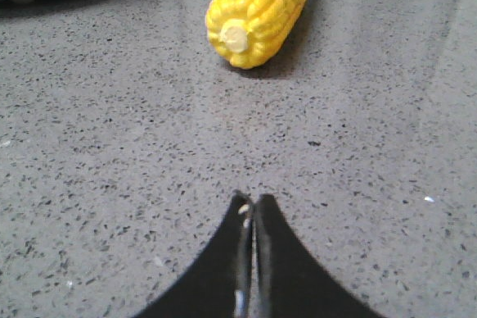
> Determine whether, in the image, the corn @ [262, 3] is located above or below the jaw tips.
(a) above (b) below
(a) above
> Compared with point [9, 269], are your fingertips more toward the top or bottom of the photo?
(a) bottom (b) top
(b) top
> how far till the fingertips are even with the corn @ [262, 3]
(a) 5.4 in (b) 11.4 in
(a) 5.4 in
